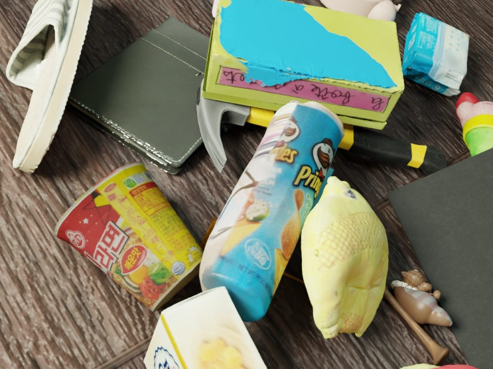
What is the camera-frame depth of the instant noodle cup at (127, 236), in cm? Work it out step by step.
Edge pixels: (89, 188), (186, 284)
Actual size across the line of sight ≈ 12.5 cm
Size in the image = √((186 − 89)² + (284 − 188)²) = 136 px
Focal length ≈ 610 px
Depth = focal length × actual size / size in the image = 610 × 12.5 / 136 = 56.1 cm
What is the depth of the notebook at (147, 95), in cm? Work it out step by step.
Edge pixels: (201, 33), (116, 139)
Actual size across the line of sight ≈ 16.5 cm
Size in the image = √((201 − 116)² + (139 − 33)²) = 136 px
Depth = focal length × actual size / size in the image = 610 × 16.5 / 136 = 74.0 cm
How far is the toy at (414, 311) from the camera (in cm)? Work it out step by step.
Edge pixels: (393, 280), (448, 354)
Actual size across the line of sight ≈ 9.8 cm
Size in the image = √((448 − 393)² + (354 − 280)²) = 92 px
Depth = focal length × actual size / size in the image = 610 × 9.8 / 92 = 65.0 cm
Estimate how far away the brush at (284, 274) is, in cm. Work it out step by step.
Edge pixels: (212, 219), (303, 283)
Actual size across the line of sight ≈ 11.4 cm
Size in the image = √((303 − 212)² + (283 − 219)²) = 111 px
Depth = focal length × actual size / size in the image = 610 × 11.4 / 111 = 62.6 cm
